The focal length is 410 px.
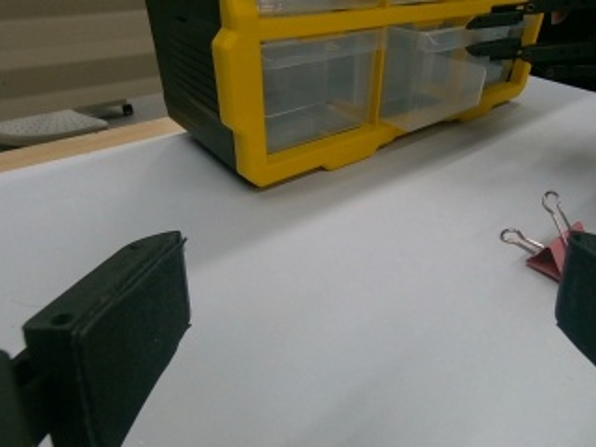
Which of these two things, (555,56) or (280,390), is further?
(555,56)

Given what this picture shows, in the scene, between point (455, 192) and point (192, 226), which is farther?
point (455, 192)

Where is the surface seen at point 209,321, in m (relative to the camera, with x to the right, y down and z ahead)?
(-0.045, 0.051, 0.214)

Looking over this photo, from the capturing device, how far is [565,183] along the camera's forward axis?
0.32 m

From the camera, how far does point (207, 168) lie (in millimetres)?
350

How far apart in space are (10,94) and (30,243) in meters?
0.96

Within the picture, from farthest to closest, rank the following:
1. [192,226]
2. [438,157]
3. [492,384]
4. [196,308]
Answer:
[438,157] > [192,226] > [196,308] > [492,384]

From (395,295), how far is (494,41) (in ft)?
0.84

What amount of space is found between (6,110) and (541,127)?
115.1 centimetres

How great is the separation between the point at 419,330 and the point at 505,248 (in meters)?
0.10

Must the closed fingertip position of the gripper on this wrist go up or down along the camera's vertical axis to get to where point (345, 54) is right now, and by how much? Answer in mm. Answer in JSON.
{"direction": "up", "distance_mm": 132}

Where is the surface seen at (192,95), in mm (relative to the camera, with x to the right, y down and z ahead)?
(-81, -99, 321)

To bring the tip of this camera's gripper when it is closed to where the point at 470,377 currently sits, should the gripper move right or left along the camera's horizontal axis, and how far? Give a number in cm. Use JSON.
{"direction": "right", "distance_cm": 6.2}

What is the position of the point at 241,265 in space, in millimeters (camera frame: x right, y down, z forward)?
(-34, 25, 248)

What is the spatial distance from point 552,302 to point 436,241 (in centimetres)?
7.7

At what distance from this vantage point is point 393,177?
33.4 centimetres

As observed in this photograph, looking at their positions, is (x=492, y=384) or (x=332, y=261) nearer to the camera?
(x=492, y=384)

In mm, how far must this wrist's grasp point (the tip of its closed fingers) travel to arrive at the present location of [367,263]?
139

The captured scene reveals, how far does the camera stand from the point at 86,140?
0.40 meters

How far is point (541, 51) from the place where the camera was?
308 millimetres

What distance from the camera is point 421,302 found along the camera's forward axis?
22.0 cm

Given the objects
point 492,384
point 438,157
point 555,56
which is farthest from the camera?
point 438,157

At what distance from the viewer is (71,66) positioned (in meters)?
1.04

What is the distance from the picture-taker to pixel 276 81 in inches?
11.30

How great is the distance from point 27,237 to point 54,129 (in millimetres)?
1062

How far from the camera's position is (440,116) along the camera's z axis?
0.35 metres

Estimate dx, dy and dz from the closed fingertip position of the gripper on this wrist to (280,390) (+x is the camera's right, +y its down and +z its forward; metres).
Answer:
(-0.026, 0.066, 0.068)
